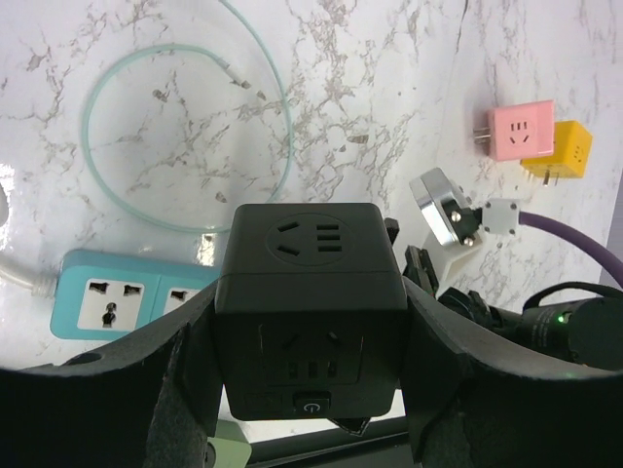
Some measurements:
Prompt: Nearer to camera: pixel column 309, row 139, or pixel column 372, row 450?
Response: pixel column 309, row 139

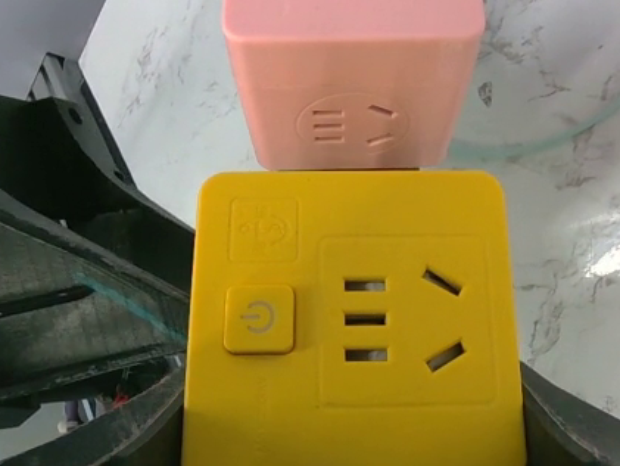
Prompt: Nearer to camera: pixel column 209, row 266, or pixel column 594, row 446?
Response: pixel column 594, row 446

